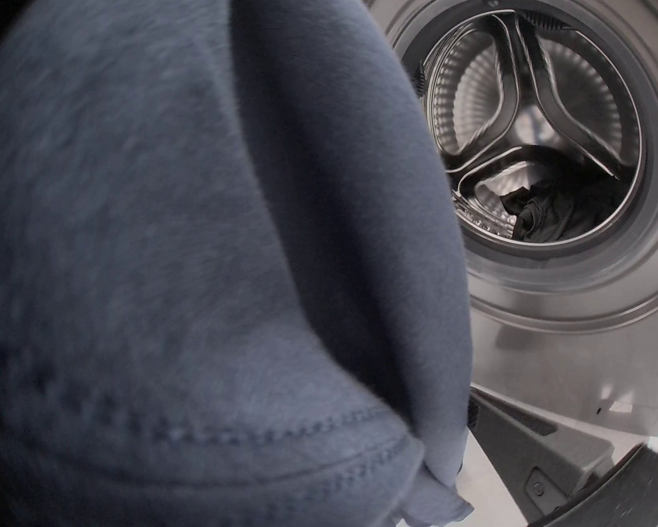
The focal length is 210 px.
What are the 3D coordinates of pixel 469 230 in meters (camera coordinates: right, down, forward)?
(0.209, -0.053, 0.273)

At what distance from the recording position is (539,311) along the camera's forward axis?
180 mm

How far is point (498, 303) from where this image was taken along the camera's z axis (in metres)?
0.232

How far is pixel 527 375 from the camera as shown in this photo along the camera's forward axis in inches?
8.78

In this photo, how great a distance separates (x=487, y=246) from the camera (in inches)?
9.96

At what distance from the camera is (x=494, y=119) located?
295 millimetres

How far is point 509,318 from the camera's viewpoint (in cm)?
22.2

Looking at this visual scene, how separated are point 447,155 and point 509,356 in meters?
0.467

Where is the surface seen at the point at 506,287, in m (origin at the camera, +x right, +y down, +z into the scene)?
(0.226, 0.027, 0.211)

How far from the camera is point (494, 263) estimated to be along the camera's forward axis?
221 mm

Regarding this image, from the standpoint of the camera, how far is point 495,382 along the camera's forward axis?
294 mm

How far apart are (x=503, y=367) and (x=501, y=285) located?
18.2 centimetres

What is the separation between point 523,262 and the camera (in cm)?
20.0

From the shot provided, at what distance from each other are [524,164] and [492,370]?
417 mm

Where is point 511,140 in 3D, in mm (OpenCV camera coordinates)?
(352, -255, 290)
